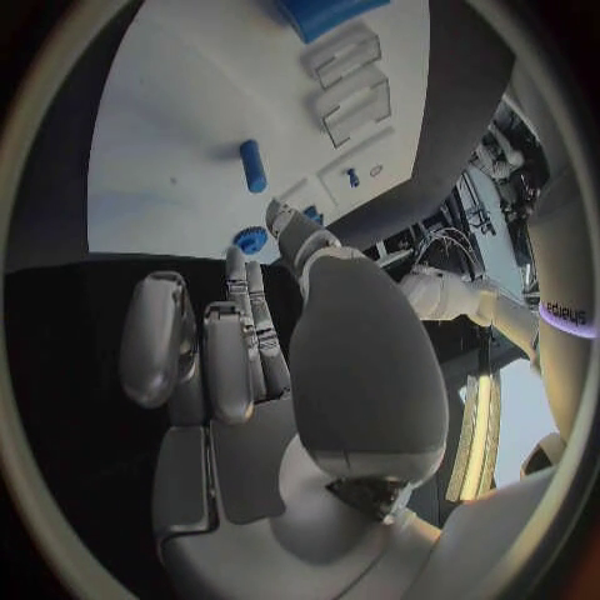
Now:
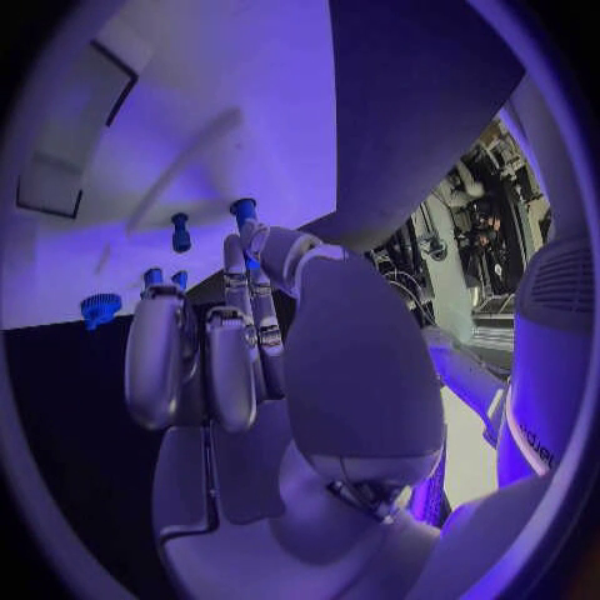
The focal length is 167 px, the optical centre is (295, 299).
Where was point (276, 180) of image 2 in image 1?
[392, 159]
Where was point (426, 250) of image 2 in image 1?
[475, 224]
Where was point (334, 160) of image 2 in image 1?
[416, 150]
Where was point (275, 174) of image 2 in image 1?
[393, 156]
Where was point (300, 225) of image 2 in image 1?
[391, 188]
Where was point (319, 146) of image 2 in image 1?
[412, 144]
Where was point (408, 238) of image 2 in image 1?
[456, 207]
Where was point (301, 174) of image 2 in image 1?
[402, 157]
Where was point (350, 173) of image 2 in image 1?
[421, 155]
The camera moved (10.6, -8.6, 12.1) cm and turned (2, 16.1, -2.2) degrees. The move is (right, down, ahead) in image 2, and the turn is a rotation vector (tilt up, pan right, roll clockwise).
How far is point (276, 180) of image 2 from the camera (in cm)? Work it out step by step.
Same point in image 1: (392, 159)
Lens distortion: too large to triangulate
Estimated depth: about 11.3 cm
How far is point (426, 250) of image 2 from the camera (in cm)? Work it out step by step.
Same point in image 1: (475, 224)
Lens distortion: too large to triangulate
Estimated depth: about 124.9 cm
